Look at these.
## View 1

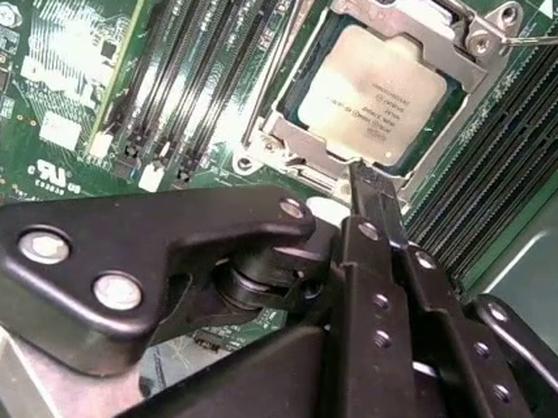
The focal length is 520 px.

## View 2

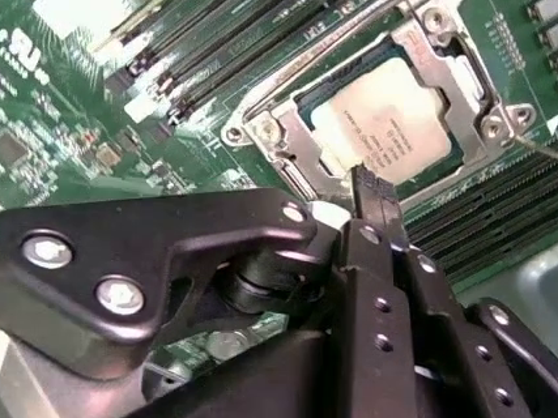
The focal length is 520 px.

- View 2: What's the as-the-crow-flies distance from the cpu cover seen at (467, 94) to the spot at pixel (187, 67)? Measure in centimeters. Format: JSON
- {"answer_cm": 9.7}
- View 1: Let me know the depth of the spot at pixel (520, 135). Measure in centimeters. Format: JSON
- {"answer_cm": 19.5}
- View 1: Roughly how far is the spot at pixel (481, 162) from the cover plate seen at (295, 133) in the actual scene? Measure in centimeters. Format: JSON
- {"answer_cm": 7.5}
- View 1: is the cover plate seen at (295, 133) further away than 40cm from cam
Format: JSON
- {"answer": false}
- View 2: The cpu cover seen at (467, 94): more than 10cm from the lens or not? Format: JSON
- {"answer": true}
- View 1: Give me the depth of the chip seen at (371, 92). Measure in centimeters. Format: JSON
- {"answer_cm": 18.2}
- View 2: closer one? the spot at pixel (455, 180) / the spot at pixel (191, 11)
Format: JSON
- {"answer": "spot at pixel (191, 11)"}
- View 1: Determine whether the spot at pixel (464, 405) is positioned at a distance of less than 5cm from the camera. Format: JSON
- {"answer": false}
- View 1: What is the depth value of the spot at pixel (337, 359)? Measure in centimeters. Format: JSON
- {"answer_cm": 7.6}
